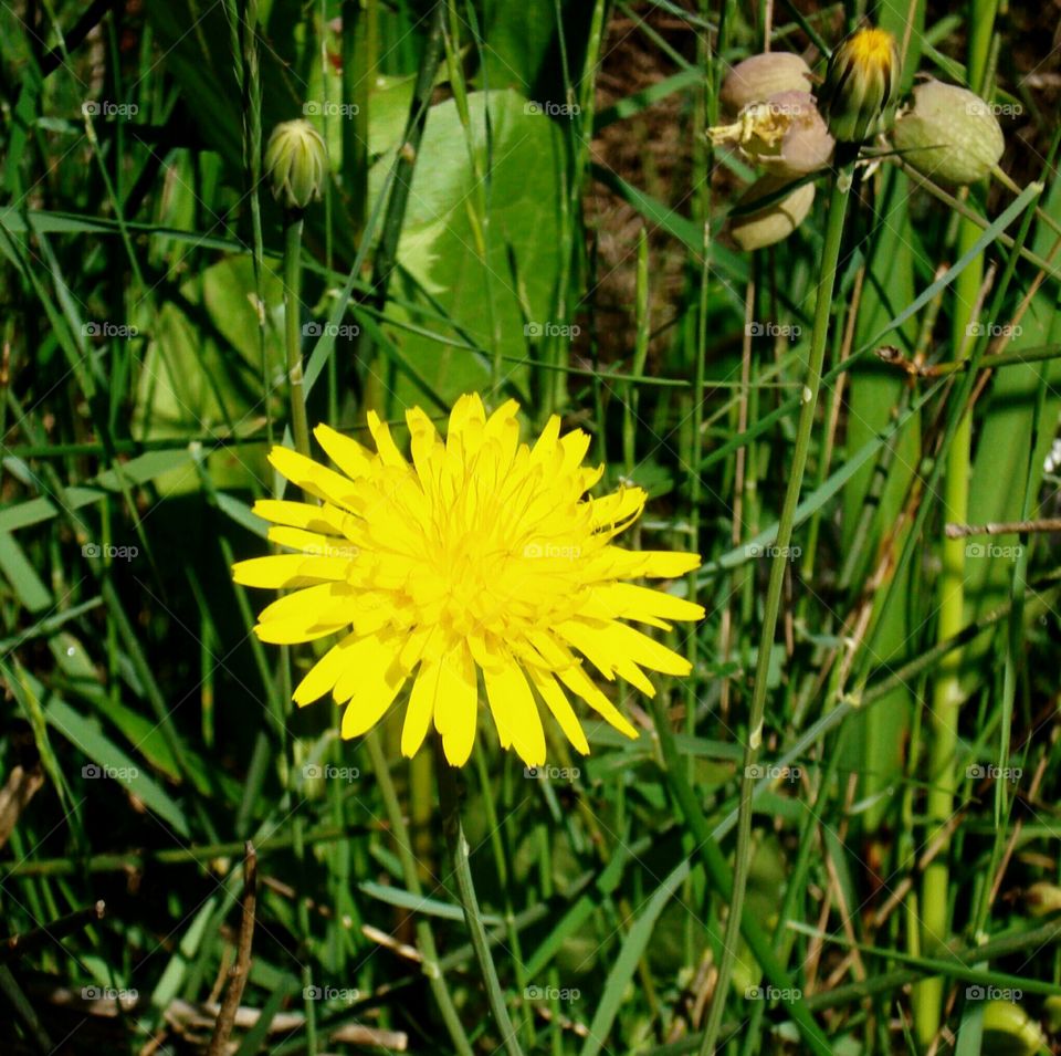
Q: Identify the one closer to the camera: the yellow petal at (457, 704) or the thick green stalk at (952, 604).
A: Closer: the yellow petal
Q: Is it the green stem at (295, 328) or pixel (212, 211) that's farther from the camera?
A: Pixel (212, 211) lies farther out.
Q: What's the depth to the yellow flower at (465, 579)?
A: I'd estimate 0.164 m.
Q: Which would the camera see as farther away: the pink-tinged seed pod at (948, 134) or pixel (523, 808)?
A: That's pixel (523, 808).
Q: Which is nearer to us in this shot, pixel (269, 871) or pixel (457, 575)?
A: It looks like pixel (457, 575) is nearer.
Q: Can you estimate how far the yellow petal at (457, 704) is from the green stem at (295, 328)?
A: About 0.039 m.
